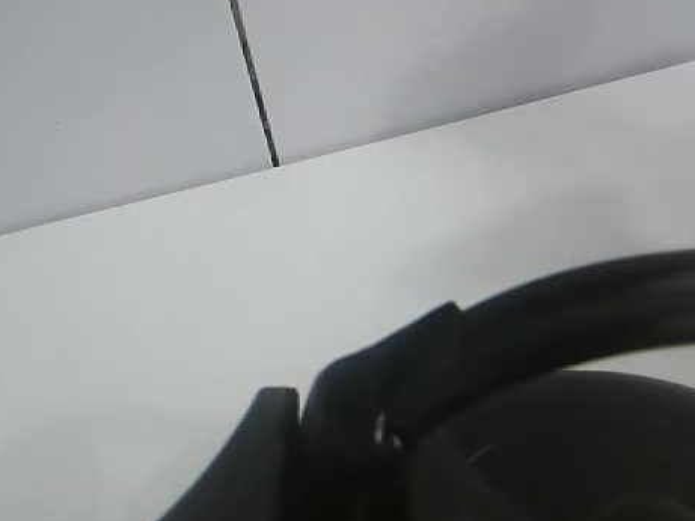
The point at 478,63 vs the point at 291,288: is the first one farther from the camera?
Yes.

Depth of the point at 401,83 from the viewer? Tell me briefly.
It's about 42.3 centimeters away.

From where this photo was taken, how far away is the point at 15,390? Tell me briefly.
Somewhere near 33.9 centimeters.

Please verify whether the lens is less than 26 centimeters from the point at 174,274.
No.

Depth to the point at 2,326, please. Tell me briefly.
Roughly 37.3 centimeters.

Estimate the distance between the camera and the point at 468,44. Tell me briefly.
41.9 centimeters from the camera.

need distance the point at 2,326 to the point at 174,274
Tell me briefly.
Roughly 8.8 centimeters.

